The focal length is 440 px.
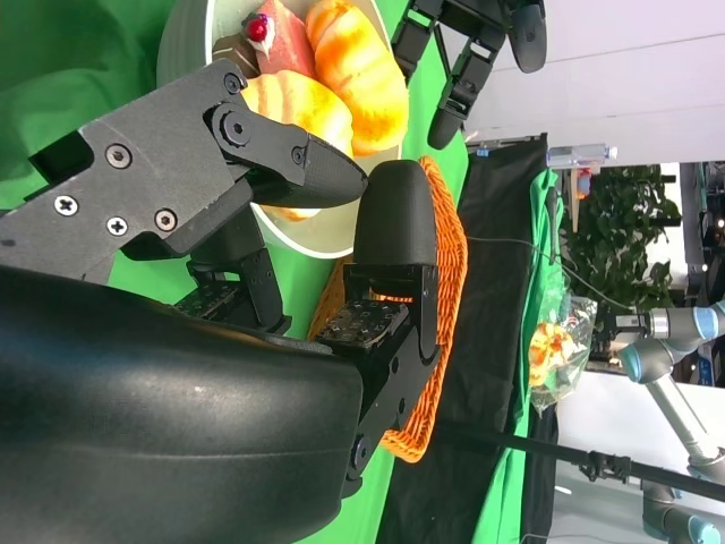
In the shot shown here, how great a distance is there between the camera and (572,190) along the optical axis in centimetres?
297.0

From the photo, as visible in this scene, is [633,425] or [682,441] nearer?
[682,441]

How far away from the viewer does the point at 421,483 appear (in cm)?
82.8

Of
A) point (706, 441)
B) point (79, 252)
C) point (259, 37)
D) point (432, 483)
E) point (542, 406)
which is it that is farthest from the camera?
point (706, 441)

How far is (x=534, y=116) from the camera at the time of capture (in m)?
2.441

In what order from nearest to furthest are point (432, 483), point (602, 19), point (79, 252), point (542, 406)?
1. point (79, 252)
2. point (432, 483)
3. point (542, 406)
4. point (602, 19)

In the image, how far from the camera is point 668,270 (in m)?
3.815

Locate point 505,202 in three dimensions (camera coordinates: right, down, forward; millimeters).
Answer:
(354, -180, 1146)

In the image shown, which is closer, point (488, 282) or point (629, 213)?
point (488, 282)

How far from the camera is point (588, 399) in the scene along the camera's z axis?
1.722 metres

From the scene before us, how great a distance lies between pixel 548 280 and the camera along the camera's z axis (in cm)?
106.6

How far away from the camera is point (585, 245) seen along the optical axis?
4.081m

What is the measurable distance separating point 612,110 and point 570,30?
508 mm

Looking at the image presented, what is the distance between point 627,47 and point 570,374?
5.765ft

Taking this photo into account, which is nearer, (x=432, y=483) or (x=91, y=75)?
(x=91, y=75)

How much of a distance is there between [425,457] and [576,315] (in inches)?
18.00

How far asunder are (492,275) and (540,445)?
16.04 inches

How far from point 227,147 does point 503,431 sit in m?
0.867

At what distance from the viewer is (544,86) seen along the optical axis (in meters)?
2.269

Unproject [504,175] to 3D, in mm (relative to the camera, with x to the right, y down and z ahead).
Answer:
(360, -257, 1173)

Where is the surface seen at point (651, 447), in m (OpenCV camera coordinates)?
(1.004, 0.627, 1.548)

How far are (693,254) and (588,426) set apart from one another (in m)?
3.828

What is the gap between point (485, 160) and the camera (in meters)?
1.220
